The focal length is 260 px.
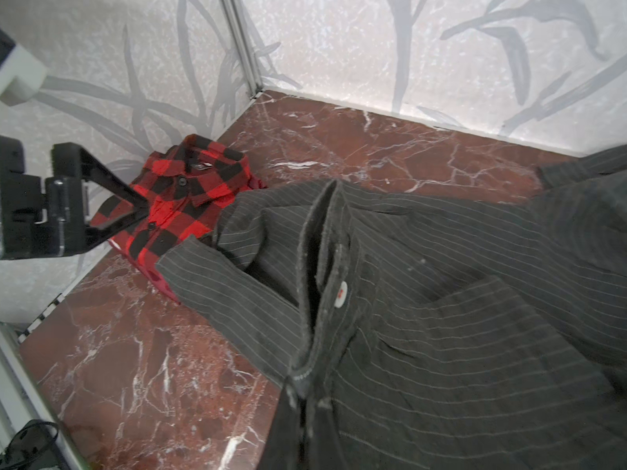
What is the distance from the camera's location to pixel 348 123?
0.569 metres

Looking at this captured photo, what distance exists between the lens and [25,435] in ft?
1.060

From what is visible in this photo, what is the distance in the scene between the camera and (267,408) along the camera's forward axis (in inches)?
12.44

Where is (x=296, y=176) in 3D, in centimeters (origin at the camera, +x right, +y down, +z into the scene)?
(-3.6, -10.5, 51.1)

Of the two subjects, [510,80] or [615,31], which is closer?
[615,31]

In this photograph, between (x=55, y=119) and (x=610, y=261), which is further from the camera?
(x=55, y=119)

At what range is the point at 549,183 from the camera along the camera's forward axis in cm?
42.7

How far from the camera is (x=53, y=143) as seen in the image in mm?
423

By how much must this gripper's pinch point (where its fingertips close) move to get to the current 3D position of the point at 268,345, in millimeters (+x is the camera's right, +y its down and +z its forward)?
(-51, 78, 233)

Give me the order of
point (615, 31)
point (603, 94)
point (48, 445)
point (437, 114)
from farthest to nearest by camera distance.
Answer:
point (437, 114)
point (603, 94)
point (615, 31)
point (48, 445)

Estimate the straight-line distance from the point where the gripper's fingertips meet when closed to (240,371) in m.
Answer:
0.289

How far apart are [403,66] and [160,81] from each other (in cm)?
48.7

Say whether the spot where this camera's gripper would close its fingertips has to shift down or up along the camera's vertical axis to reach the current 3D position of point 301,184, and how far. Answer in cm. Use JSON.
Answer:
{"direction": "up", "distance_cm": 13.3}

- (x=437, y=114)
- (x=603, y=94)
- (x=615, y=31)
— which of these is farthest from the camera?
(x=437, y=114)

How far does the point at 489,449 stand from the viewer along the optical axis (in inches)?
9.75

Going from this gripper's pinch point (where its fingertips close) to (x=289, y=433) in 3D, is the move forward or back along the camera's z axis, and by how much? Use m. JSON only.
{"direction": "back", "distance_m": 0.028}

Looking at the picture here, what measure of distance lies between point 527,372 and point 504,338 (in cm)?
3.4

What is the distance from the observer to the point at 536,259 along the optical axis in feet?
1.197

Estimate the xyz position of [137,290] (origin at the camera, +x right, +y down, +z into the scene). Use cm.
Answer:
(-29.7, 8.8, 42.8)

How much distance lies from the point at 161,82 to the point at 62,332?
1.549ft

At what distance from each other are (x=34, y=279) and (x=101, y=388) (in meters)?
0.277

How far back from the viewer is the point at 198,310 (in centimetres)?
33.6

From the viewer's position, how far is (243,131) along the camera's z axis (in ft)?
1.995

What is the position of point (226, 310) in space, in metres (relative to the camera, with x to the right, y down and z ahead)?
(-0.115, 0.092, 0.338)

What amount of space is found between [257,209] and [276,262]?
85 millimetres

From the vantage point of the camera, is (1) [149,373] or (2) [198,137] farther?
(2) [198,137]

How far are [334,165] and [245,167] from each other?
169mm
